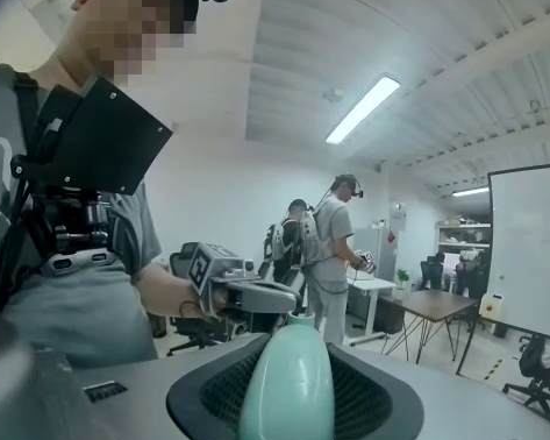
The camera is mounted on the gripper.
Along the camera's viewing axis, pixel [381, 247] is 265 centimeters out.
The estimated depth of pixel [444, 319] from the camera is 89 centimeters.
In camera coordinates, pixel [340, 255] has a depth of 129 centimeters.
